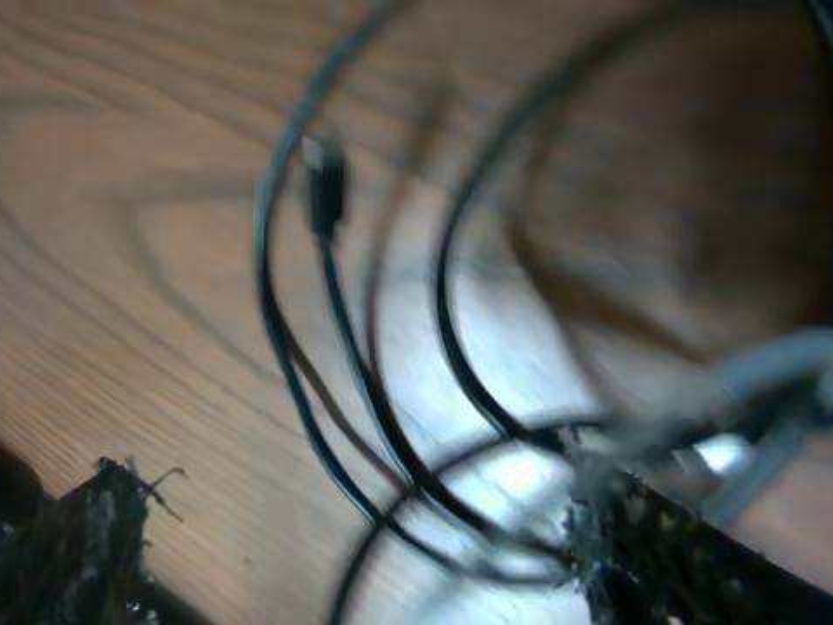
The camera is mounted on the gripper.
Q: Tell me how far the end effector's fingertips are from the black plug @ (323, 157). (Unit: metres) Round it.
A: approx. 0.11 metres
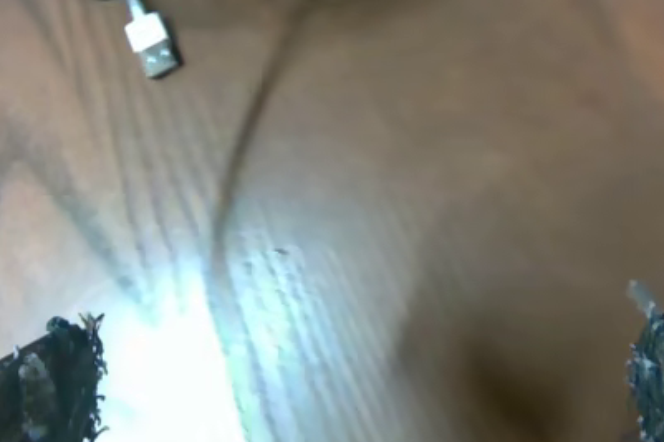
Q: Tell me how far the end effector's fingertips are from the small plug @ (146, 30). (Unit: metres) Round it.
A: approx. 0.17 metres
